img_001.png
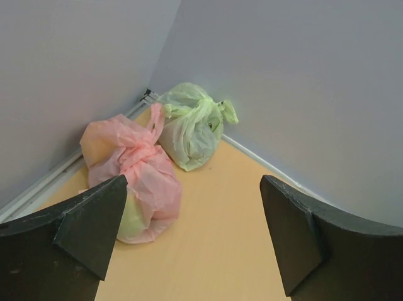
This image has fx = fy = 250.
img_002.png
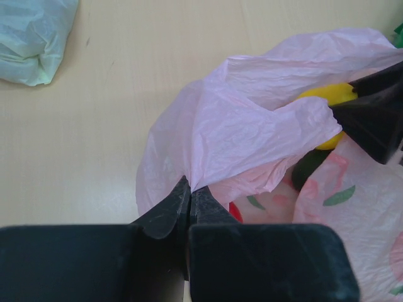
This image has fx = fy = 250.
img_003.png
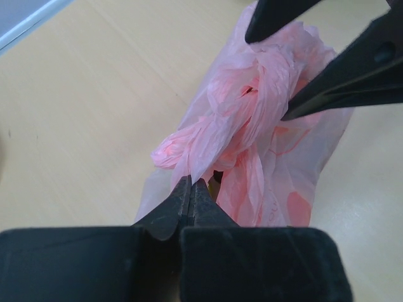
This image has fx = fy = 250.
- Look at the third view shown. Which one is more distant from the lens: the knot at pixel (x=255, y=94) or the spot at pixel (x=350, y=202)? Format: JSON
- {"estimate": "spot at pixel (x=350, y=202)"}
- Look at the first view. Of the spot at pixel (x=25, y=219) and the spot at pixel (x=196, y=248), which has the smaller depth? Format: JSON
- {"estimate": "spot at pixel (x=25, y=219)"}
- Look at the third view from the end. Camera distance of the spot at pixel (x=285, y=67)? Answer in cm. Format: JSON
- {"estimate_cm": 67.1}
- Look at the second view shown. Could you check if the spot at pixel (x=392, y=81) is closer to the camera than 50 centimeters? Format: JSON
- {"estimate": true}
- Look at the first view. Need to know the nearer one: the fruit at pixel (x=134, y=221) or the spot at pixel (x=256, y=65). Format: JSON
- {"estimate": "fruit at pixel (x=134, y=221)"}
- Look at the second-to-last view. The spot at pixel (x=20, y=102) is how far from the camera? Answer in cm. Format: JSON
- {"estimate_cm": 34.4}
